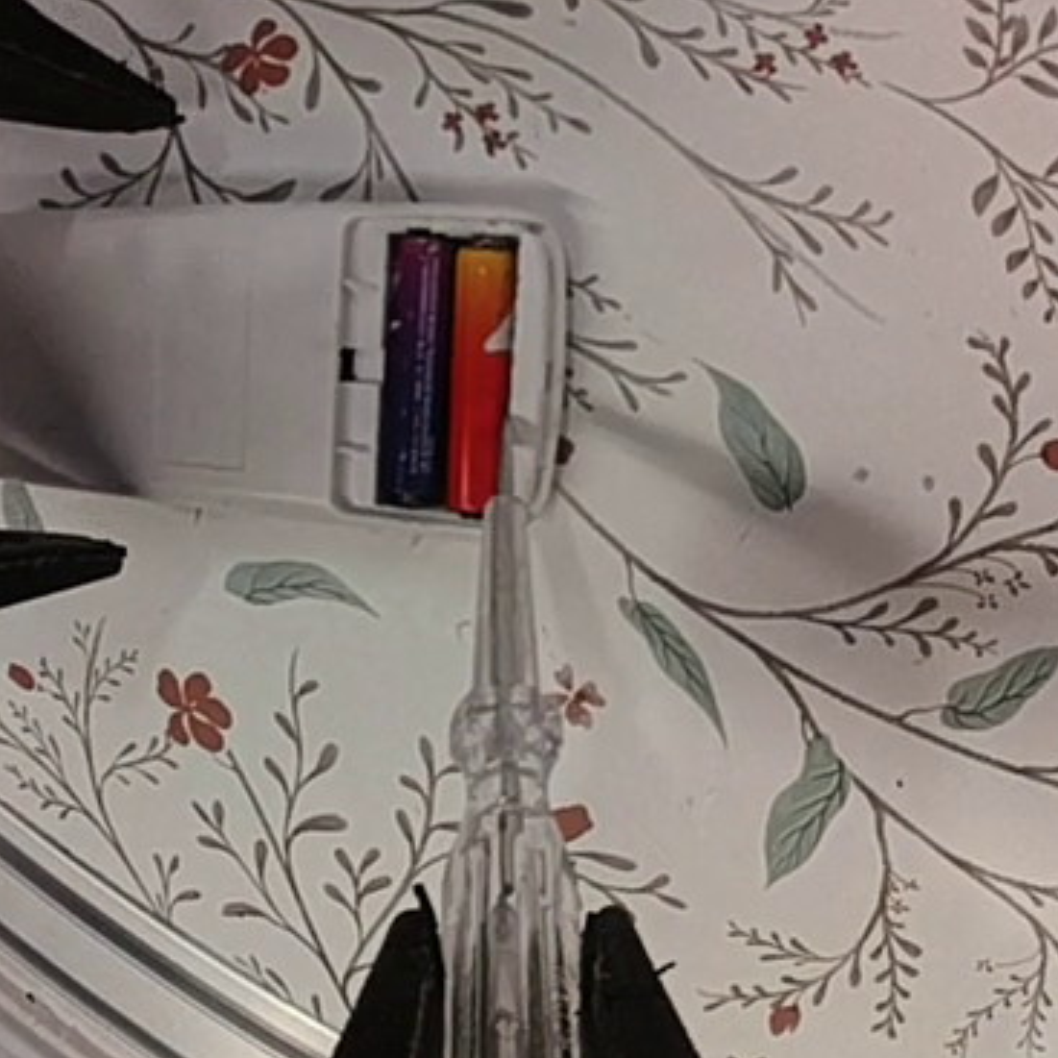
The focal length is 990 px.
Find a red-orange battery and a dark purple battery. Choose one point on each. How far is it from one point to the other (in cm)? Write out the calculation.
Red-orange battery: pixel (485, 263), depth: about 15.4 cm
Dark purple battery: pixel (422, 260), depth: about 15.5 cm
Difference in the image plane: about 1.0 cm
Depth difference = 15.5 - 15.4 = 0.1 cm
Total distance = sqrt(difference in the image plane^2 + depth difference^2) = sqrt(1.0^2 + 0.1^2) = 1.0 cm
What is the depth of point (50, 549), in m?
0.15
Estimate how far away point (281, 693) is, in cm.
18.7
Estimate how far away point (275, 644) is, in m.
0.19
